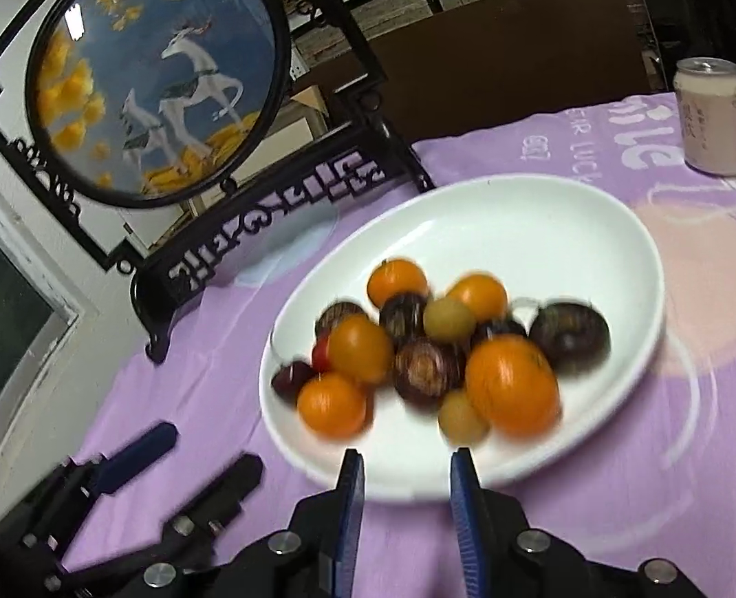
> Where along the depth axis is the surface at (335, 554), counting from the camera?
About 74 mm.
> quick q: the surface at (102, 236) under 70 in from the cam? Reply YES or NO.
YES.
